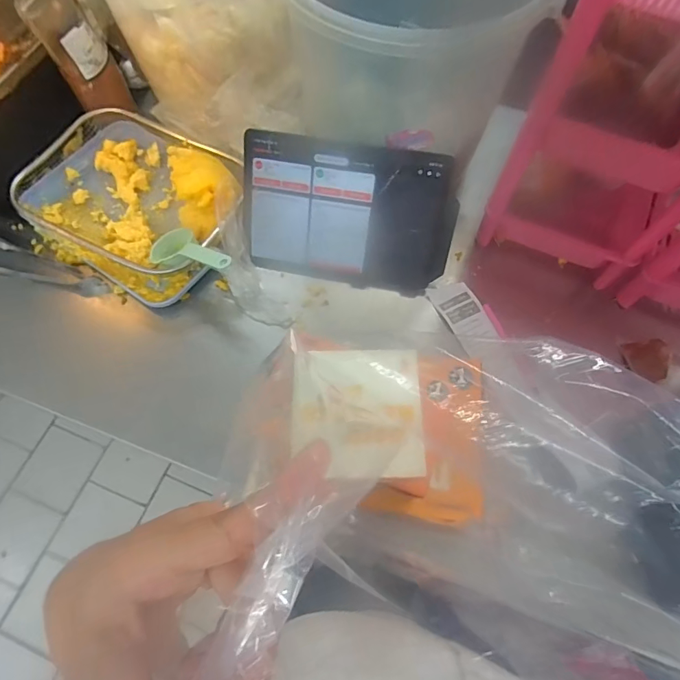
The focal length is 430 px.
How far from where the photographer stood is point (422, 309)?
573 millimetres

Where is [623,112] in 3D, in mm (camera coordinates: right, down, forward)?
(315, -252, 482)

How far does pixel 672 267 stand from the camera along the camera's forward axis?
0.483m

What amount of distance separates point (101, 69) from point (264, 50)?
231 millimetres

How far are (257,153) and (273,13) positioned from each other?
0.202m

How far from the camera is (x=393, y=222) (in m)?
0.534

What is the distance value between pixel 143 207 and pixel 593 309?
63.3cm

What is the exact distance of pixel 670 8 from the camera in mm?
325

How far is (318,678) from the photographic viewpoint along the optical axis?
20.1 cm

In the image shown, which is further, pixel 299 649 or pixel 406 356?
pixel 406 356

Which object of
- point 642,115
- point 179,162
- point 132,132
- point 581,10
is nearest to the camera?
point 581,10

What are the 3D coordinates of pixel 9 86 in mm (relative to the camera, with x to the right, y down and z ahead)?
(-421, -323, 552)

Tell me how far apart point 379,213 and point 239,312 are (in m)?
0.221

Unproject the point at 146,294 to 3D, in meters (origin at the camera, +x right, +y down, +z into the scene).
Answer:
(-0.250, -0.059, 0.562)

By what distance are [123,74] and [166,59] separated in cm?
15.5

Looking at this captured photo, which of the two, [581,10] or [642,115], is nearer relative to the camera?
[581,10]

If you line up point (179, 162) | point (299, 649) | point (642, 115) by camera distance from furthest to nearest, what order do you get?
point (179, 162), point (642, 115), point (299, 649)

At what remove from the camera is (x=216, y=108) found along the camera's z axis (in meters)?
0.588

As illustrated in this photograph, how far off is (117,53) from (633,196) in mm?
767

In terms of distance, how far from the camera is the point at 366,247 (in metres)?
0.561

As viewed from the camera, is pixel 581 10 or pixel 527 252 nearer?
pixel 581 10

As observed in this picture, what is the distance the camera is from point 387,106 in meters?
0.599

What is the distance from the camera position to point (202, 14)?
560mm
